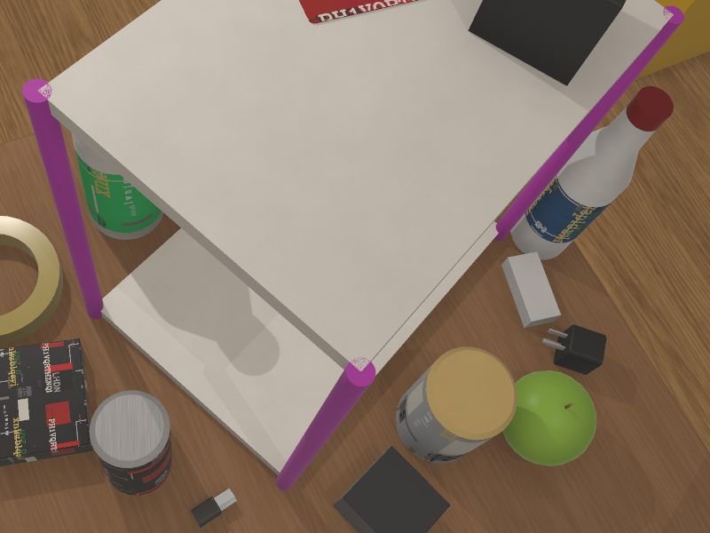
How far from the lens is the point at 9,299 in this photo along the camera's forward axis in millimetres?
719

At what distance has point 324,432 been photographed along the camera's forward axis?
49.5cm

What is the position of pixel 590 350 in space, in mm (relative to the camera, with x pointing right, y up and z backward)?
(214, -76, -762)

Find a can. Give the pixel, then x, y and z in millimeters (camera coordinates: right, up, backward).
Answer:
(132,441), at (-149, -118, -562)

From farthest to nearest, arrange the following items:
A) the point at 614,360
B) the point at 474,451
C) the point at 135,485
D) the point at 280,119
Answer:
the point at 614,360 > the point at 474,451 > the point at 135,485 > the point at 280,119

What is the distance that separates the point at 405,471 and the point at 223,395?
0.165m

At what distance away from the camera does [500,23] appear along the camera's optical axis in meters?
0.483

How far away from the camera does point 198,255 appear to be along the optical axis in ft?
2.468

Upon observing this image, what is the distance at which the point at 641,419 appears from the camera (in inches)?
30.95

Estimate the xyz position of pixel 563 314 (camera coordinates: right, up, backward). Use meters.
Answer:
(0.202, -0.046, -0.815)

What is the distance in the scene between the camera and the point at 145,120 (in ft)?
1.431

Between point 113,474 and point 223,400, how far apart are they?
0.128 metres

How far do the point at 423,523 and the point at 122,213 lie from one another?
35.7 cm

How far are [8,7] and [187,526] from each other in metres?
1.326

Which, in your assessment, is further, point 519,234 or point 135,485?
point 519,234

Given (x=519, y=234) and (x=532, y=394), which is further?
(x=519, y=234)

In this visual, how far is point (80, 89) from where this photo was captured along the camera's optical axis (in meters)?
0.436

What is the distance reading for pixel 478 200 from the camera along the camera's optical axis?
17.92 inches
